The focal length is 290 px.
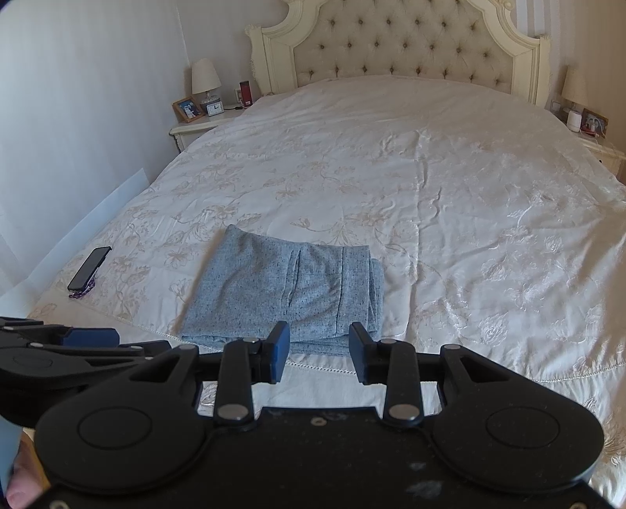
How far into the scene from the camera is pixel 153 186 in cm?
85.7

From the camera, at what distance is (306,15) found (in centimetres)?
129.3

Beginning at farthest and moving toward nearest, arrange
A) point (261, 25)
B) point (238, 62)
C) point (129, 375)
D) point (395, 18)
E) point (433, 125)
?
point (238, 62) > point (261, 25) > point (395, 18) > point (433, 125) > point (129, 375)

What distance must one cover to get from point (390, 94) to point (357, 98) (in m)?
0.163

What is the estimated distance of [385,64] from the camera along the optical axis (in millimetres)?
1421

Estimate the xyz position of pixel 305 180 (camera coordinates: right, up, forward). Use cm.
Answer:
(-3.8, 19.0, 73.3)

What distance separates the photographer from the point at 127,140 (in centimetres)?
135.3

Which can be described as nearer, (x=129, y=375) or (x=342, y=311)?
(x=129, y=375)

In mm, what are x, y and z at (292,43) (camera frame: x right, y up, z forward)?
(-175, 1285, 1437)

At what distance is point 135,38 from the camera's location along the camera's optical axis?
1114 millimetres

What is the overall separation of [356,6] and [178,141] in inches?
57.00

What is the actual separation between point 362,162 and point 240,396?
2.571 ft

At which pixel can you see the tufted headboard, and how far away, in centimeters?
[403,51], 134.1 centimeters

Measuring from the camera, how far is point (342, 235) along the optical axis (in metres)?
0.555

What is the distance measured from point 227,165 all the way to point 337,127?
0.425 metres

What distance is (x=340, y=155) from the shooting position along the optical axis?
0.825m

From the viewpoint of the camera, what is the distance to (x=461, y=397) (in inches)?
2.25

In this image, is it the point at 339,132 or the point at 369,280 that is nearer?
the point at 369,280
